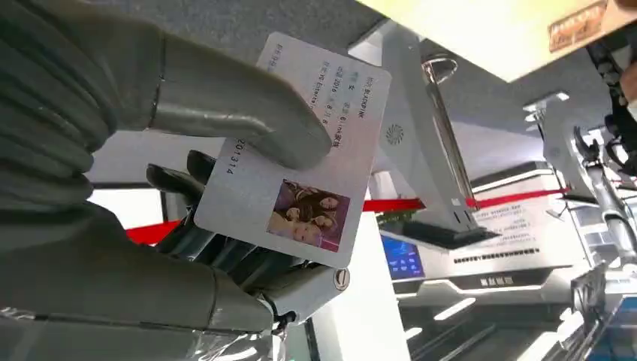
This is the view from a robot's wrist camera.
Which is nearer to us in this shot, pixel (565,160) or pixel (616,203)?
=> pixel (616,203)
Pixel (563,14) closer than pixel (529,65)?
=> Yes
From the camera's viewpoint, is pixel (563,146) closer in than pixel (470,47)?
=> No
Checking: how far is pixel (492,61) from my camera right now (inches)?
=> 17.3
